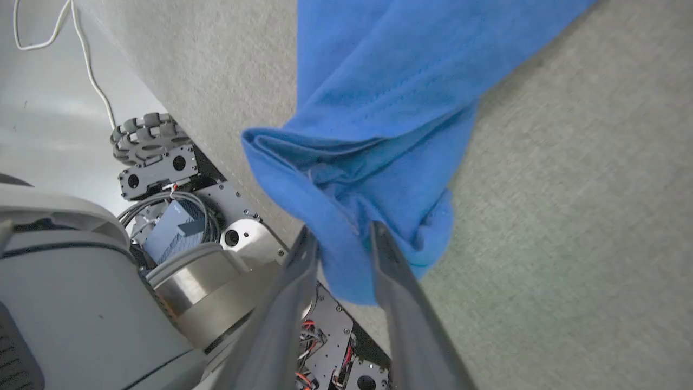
Find which of the garment seen at (379, 108) and the surface at (200, 20) lies farther from the camera.

the surface at (200, 20)

Quick one: depth of the surface at (495, 115)? (Unit: cm)

10.5 centimeters

Is the gap between the camera and the surface at (638, 202) smaller than 4.7 centimeters?

no

